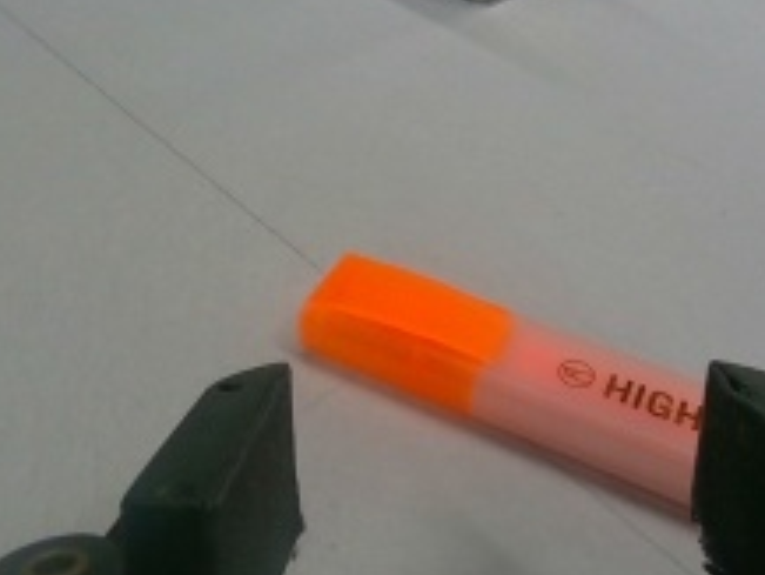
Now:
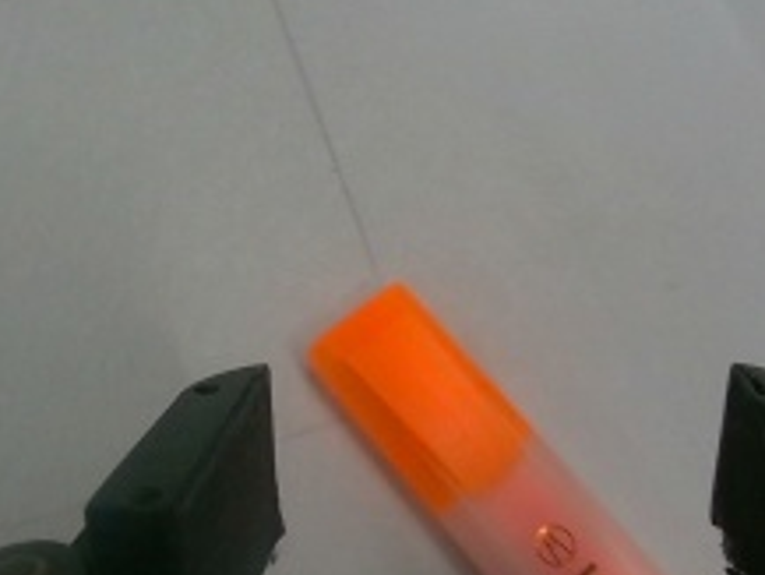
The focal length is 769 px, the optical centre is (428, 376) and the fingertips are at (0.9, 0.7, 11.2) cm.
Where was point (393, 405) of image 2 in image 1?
[390, 322]
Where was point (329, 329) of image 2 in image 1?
[308, 298]
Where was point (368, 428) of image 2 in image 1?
[375, 365]
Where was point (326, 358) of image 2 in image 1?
[316, 318]
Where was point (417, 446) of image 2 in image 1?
[422, 345]
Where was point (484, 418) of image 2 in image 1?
[469, 310]
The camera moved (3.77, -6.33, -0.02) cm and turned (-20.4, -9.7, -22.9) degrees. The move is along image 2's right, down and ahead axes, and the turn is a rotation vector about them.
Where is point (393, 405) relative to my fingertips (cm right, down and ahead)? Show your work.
Same point in image 1: (390, 322)
Lens distortion: small
Without the rotation = (390, 322) rotated by (20.4, 9.7, 22.9) degrees = (606, 48)
Parallax in y = 48 - 405 = -357 px
Pixels from centre = 48 - 376 = -328 px
Depth = (focal length * move down - pixels from centre * move ahead) / parallax = (769 * (-6.33) - (-328) * (-0.02)) / (-357) = (-4867.77 - 6.56) / (-357) = -4874.33 / (-357) = 13.7 cm
Right of the camera = (x - centre x) * depth / focal length = (393 - 428) * 13.7 / 769 = -0.6 cm
Down from the camera = (y - centre y) * depth / focal length = (405 - 376) * 13.7 / 769 = 0.5 cm
Offset = (right, down, depth) - fingertips = (-0.6, 0.5, 13.7) - (0.9, 0.7, 11.2) = (-1.5, -0.2, 2.5) cm
Between the fingers? no
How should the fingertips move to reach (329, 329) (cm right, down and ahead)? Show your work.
Same point in image 1: (308, 298)
Lens distortion: small
Without the rotation = (308, 298) rotated by (20.4, 9.7, 22.9) degrees = (533, -13)
Parallax in y = -13 - 329 = -342 px
Pixels from centre = -13 - 376 = -389 px
Depth = (focal length * move down - pixels from centre * move ahead) / parallax = (769 * (-6.33) - (-389) * (-0.02)) / (-342) = (-4867.77 - 7.78) / (-342) = -4875.55 / (-342) = 14.3 cm
Right of the camera = (x - centre x) * depth / focal length = (329 - 428) * 14.3 / 769 = -1.8 cm
Down from the camera = (y - centre y) * depth / focal length = (329 - 376) * 14.3 / 769 = -0.9 cm
Offset = (right, down, depth) - fingertips = (-1.8, -0.9, 14.3) - (0.9, 0.7, 11.2) = (-2.7, -1.6, 3.1) cm
Between the fingers? no
